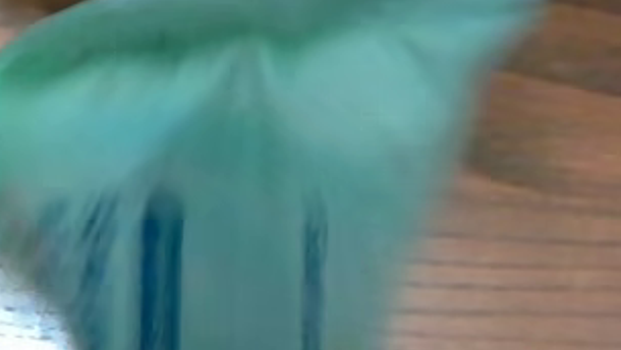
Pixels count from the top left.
> If I'm looking through this camera, how far away is pixel [560, 265]? Answer in a sentence.
Pixel [560, 265] sits 5.5 inches from the camera.
> What is the distance between pixel [424, 348] and pixel [560, 265], measured point to point? Answer in a sentence.
As the crow flies, pixel [424, 348] to pixel [560, 265] is 1.3 inches.
> What's the distance from my viewpoint to pixel [424, 348]? Answer in a sentence.
From the lens, pixel [424, 348] is about 5.6 inches away.
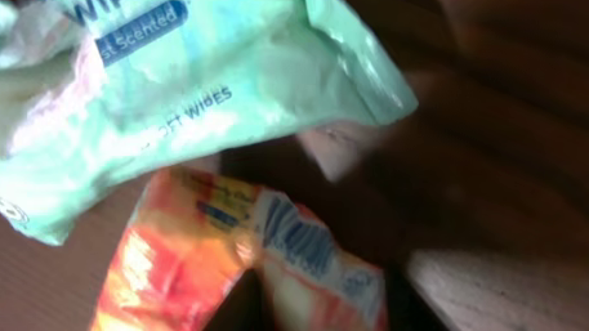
> If I'm looking through this camera, how far away is pixel [531, 258]? Answer in a sentence.
Pixel [531, 258] sits 3.7 inches from the camera.
> What is the distance between pixel [92, 56] and pixel [276, 166], measured point to point? Answer in a sentence.
As the crow flies, pixel [92, 56] to pixel [276, 166] is 2.1 inches.
> What's the distance from my viewpoint to pixel [92, 152]? Answer in a sentence.
From the lens, pixel [92, 152] is about 3.4 inches away.
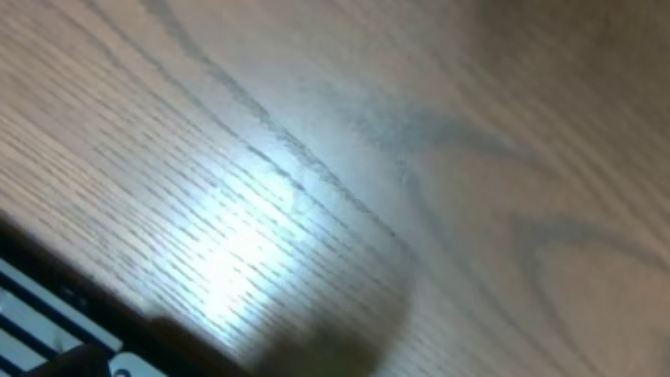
> If I'm looking through this camera, how far away is pixel [325, 192]? Answer in a sentence.
Pixel [325, 192] sits 13.4 inches from the camera.
> What is the distance between pixel [325, 192] and pixel [10, 194], measured point to point? Answer in a sentence.
As the crow flies, pixel [325, 192] to pixel [10, 194] is 6.7 inches.
> What's the distance from my viewpoint to pixel [10, 194]? Answer in a sentence.
From the lens, pixel [10, 194] is about 14.4 inches away.
